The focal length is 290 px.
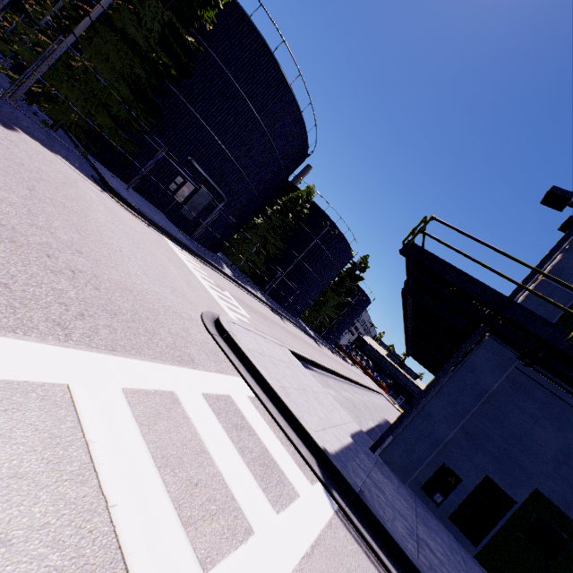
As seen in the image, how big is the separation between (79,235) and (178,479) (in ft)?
17.1

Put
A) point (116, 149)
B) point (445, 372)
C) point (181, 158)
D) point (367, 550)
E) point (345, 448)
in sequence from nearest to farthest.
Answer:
point (367, 550)
point (345, 448)
point (445, 372)
point (116, 149)
point (181, 158)

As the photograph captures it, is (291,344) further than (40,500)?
Yes

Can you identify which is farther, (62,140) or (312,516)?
(62,140)

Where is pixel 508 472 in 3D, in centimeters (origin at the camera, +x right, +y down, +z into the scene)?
(590, 495, 763)

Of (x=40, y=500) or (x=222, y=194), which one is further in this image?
(x=222, y=194)

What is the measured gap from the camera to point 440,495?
793 cm

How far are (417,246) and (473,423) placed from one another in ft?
17.7

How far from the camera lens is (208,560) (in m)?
2.29

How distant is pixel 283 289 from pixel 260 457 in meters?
31.9

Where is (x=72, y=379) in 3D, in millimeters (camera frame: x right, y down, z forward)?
(-2047, 888, 2746)

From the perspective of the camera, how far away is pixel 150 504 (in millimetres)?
2316

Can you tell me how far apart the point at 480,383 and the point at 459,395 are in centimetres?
67

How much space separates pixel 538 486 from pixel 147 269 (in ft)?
37.6

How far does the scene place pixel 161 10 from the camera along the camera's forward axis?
13133 millimetres

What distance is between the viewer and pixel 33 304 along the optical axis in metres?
3.17

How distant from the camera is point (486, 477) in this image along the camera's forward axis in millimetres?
7715

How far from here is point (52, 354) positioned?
110 inches

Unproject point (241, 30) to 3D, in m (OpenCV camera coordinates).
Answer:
(-2.67, -15.11, 16.94)

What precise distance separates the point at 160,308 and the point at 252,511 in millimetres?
4069

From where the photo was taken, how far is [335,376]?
72.2 feet

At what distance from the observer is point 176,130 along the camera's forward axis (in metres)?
17.3

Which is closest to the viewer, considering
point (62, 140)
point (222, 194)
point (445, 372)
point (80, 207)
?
point (80, 207)
